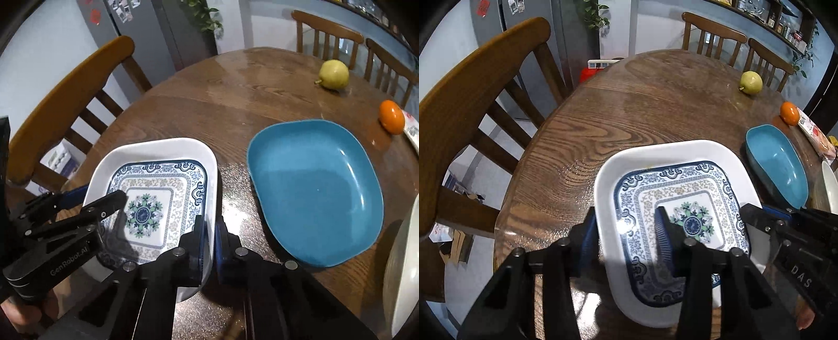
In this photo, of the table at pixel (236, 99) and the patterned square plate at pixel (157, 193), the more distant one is the table.
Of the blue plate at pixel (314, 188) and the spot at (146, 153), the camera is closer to the blue plate at pixel (314, 188).
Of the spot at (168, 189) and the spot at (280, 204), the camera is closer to the spot at (280, 204).
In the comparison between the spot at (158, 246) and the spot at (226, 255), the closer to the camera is the spot at (226, 255).
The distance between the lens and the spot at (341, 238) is 9.4 cm.
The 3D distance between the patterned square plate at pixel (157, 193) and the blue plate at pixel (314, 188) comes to 14.7 cm.
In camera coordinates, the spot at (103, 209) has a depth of 11.8 cm.
